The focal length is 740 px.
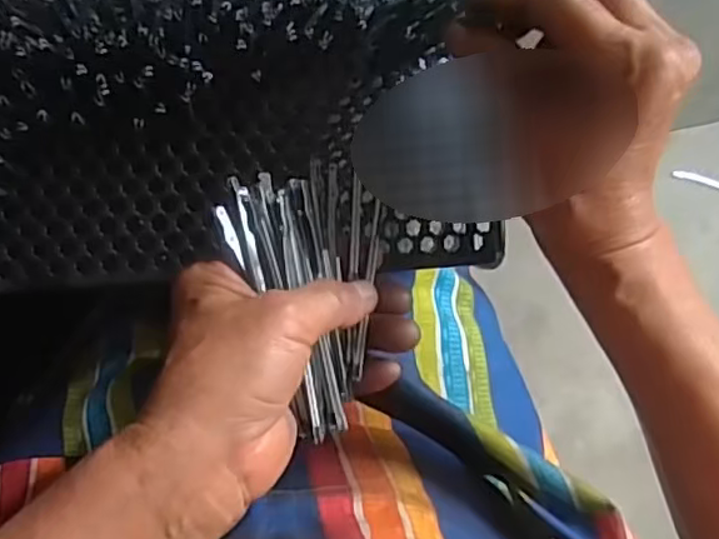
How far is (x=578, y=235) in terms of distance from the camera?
303 mm

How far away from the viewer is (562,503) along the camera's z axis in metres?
0.432

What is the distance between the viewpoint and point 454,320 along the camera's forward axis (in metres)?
0.473

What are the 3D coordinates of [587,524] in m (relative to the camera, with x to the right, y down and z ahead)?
(0.128, 0.144, 0.423)

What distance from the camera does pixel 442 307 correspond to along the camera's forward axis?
473mm

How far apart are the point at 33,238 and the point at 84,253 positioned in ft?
0.079

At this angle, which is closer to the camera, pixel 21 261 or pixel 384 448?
pixel 21 261

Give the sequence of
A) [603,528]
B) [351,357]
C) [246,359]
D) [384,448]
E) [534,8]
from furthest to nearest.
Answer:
1. [603,528]
2. [384,448]
3. [351,357]
4. [534,8]
5. [246,359]

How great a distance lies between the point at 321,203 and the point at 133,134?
97 millimetres

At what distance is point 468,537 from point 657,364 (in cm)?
10.6

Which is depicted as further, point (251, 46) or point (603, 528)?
point (603, 528)

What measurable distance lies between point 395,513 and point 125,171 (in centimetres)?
19.7

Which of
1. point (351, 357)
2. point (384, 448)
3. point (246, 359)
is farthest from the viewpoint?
point (384, 448)

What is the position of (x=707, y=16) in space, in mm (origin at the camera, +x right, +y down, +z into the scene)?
(219, -160, 484)

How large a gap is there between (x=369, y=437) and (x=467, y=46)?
20.1cm

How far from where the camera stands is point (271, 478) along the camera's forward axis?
28.4cm

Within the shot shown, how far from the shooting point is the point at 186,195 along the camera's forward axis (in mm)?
352

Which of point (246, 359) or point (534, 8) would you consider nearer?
point (246, 359)

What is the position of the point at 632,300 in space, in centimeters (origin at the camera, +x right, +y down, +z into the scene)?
(10.9, 1.3, 30.5)

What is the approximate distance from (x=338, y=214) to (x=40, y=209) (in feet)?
0.457

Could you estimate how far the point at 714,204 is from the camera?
106.6cm

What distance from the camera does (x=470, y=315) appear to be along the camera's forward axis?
483mm

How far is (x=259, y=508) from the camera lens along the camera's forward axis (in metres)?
0.301
